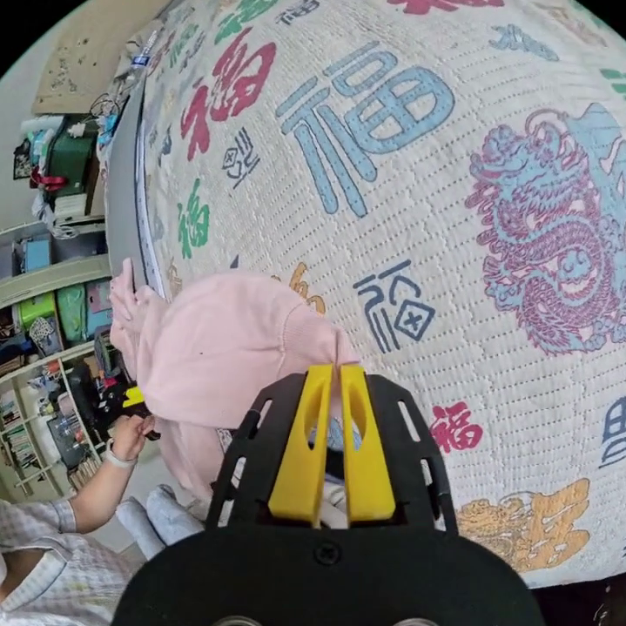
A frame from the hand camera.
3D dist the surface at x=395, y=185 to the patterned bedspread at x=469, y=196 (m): 0.071
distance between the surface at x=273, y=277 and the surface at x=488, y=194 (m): 0.268
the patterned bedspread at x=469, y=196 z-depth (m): 0.182
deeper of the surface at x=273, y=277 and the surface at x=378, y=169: surface at x=273, y=277
